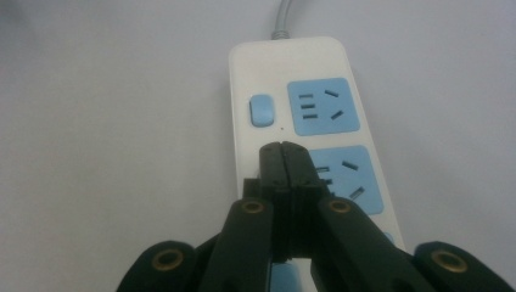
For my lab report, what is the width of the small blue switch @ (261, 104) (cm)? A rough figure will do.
1

